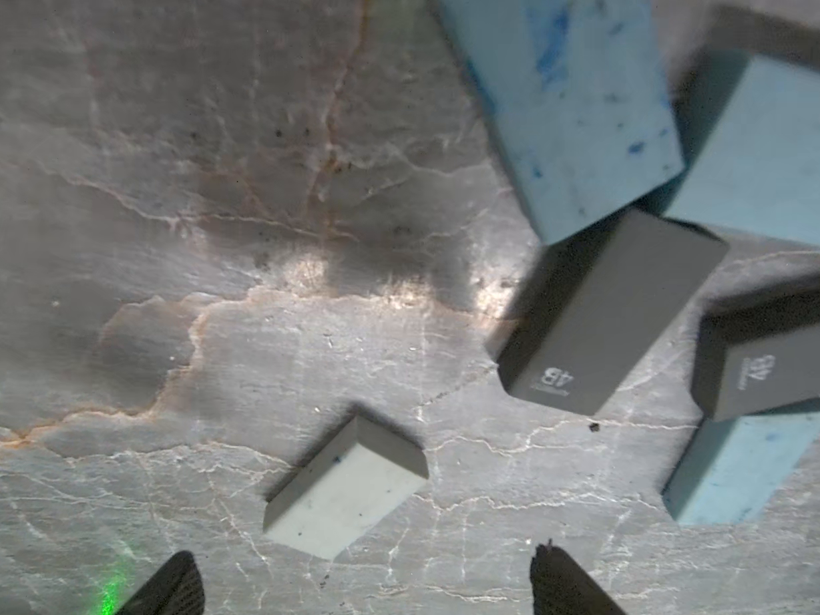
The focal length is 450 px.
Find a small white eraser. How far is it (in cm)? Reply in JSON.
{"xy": [363, 475], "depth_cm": 11.5}
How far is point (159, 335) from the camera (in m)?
0.099
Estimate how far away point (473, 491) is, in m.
0.136
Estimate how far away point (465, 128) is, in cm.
7.8
